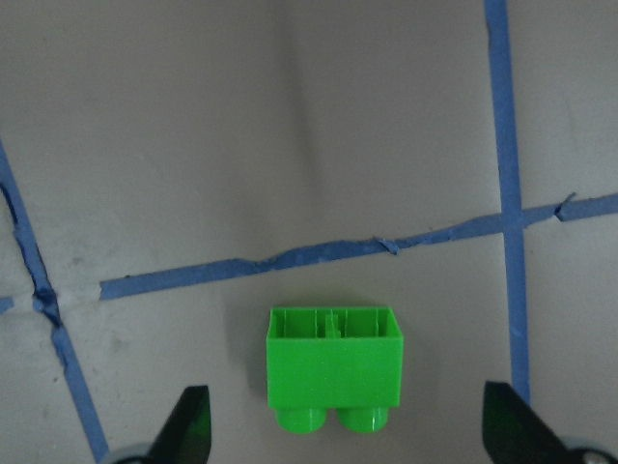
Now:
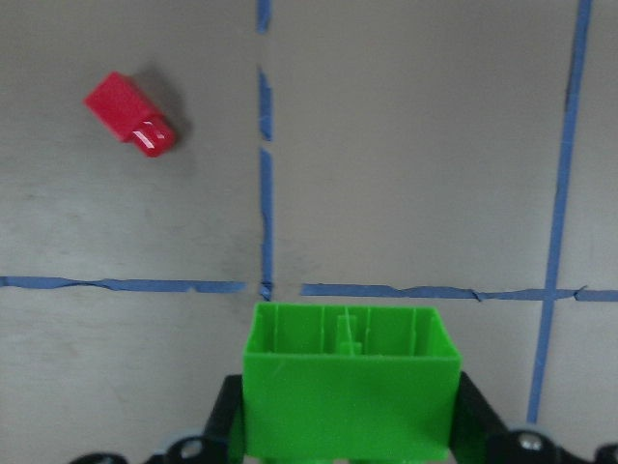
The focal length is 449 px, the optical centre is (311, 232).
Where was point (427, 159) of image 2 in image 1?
[238, 26]
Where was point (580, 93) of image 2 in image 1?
out of view
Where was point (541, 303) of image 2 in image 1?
[500, 237]
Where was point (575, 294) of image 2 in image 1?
[556, 211]
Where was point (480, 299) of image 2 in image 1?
[394, 250]
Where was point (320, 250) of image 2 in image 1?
[108, 224]
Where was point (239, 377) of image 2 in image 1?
on the gripper
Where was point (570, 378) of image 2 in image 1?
[574, 347]
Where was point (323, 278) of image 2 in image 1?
[130, 267]
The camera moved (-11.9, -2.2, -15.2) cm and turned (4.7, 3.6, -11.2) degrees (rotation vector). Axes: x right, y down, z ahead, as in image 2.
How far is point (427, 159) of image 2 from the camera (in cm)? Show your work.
In image 1: (238, 26)
Lens distortion: small
Without the rotation = (238, 26) rotated by (-4.7, -3.6, 11.2) degrees = (249, 55)
Parallax in x = 249 - 427 = -178 px
Pixels from centre = 249 - 311 = -62 px
Depth = (focal length · move right - pixels from centre · move ahead) / parallax = (449 · (-11.9) - (-62) · (-15.2)) / (-178) = (-5343.1 - 942.4) / (-178) = -6285.5 / (-178) = 35.3 cm
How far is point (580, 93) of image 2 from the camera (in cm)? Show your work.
In image 1: out of view, so can't triangulate
Depth by eye ≈ 34.6 cm
